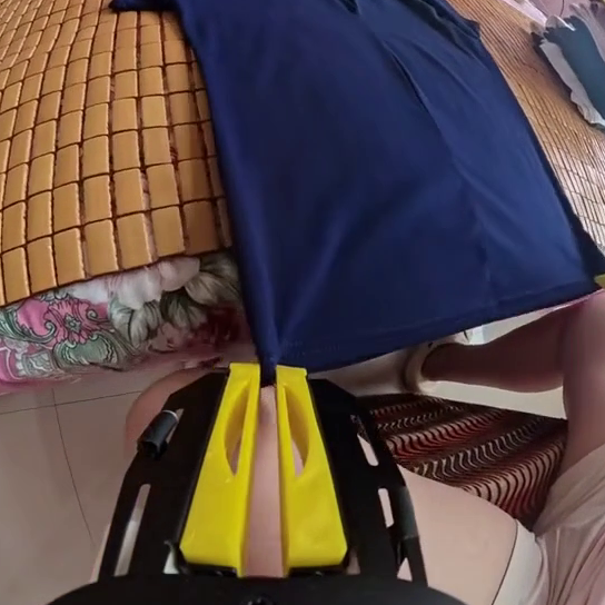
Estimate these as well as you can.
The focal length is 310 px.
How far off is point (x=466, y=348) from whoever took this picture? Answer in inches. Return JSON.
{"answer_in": 33.8}
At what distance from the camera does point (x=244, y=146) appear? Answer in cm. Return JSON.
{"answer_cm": 27.7}
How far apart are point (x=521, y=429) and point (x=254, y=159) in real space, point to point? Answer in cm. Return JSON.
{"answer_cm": 55.3}
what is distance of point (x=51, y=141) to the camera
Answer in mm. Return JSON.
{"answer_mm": 233}
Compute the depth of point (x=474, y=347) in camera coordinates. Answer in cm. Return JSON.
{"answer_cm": 82.1}
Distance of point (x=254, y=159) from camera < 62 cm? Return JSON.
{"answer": true}
